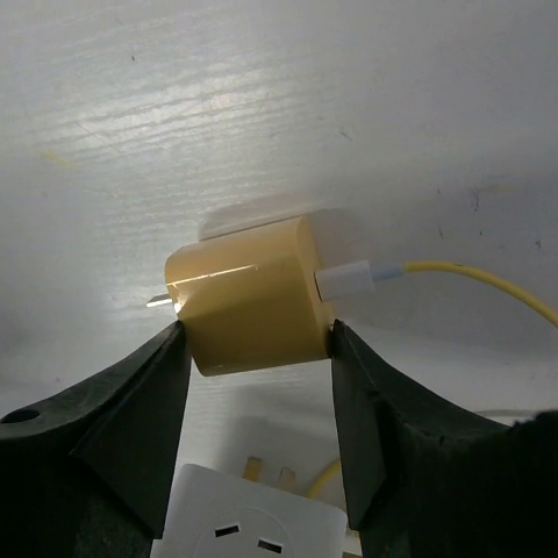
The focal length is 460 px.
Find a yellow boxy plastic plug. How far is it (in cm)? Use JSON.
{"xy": [252, 313], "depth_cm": 13.4}
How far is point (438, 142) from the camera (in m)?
0.132
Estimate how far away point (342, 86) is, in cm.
13.2
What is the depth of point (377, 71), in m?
0.129
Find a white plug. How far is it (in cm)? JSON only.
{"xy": [222, 516], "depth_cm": 14.4}
